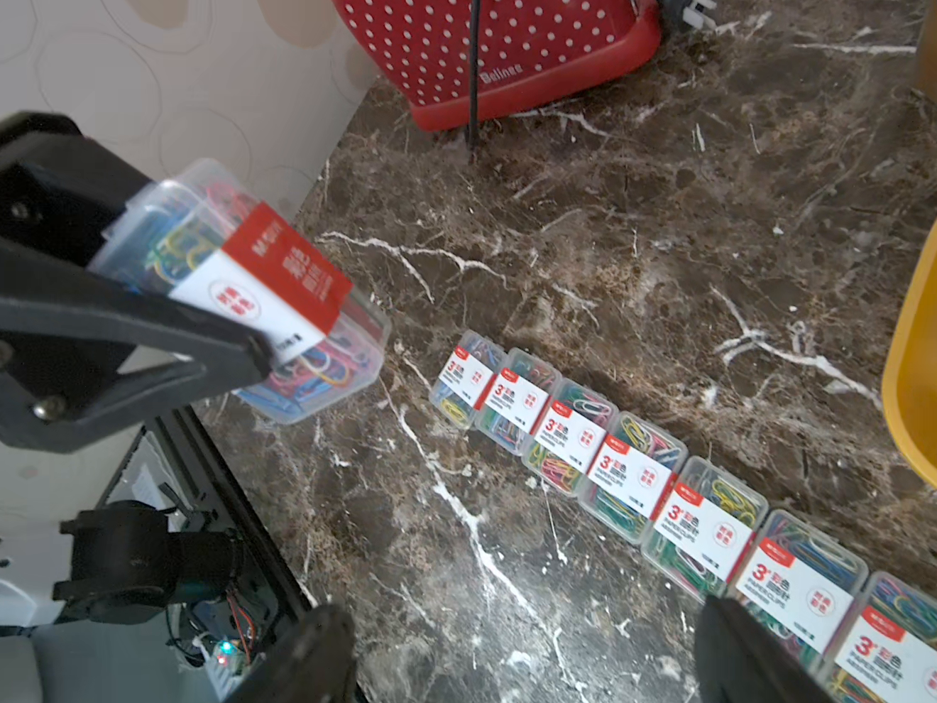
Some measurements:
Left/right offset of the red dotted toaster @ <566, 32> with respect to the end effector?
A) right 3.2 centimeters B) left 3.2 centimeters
A
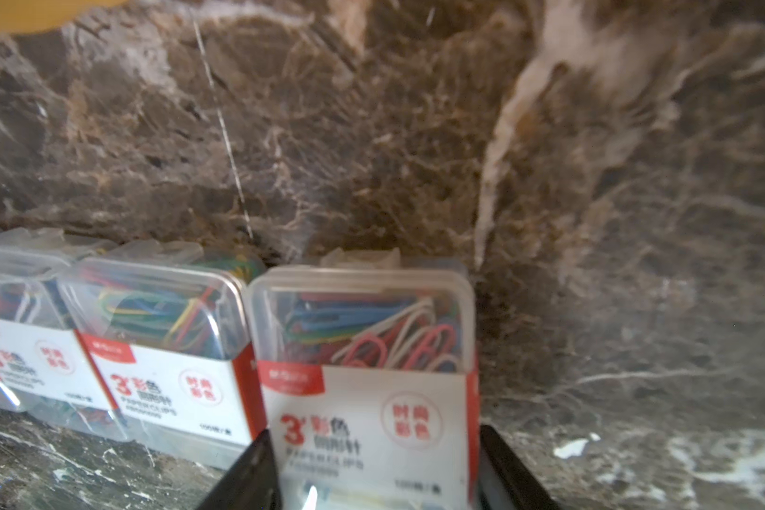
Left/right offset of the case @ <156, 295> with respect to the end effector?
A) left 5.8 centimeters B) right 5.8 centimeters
A
